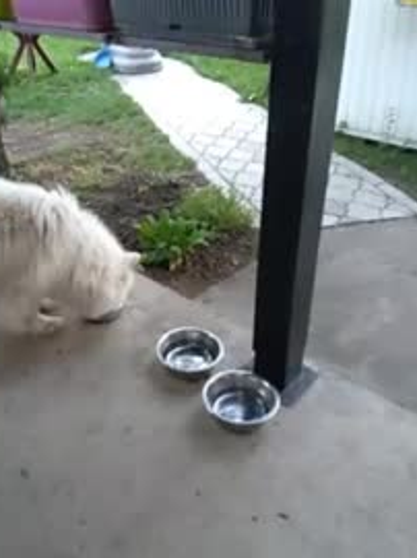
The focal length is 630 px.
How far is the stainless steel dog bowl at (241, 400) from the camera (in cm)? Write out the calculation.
Endpoints: (202, 400), (281, 400)
True size ≈ 23.9 cm
Size in the image = 281 - 202 = 79 px
Depth = focal length × true size / size in the image = 630 × 23.9 / 79 = 190.6 cm
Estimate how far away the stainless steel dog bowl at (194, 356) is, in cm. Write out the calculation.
Endpoints: (155, 351), (225, 351)
True size ≈ 23.9 cm
Size in the image = 225 - 155 = 70 px
Depth = focal length × true size / size in the image = 630 × 23.9 / 70 = 215.1 cm
